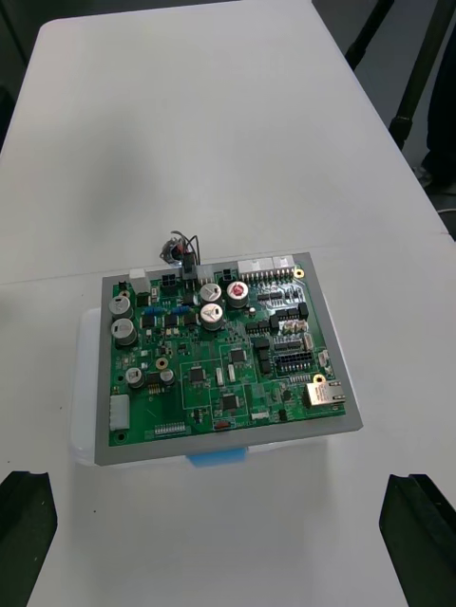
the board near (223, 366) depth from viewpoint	290 mm.
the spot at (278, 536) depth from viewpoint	352 mm.
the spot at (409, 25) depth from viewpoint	2458 mm.
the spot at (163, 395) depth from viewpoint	280 mm.
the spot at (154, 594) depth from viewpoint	332 mm.
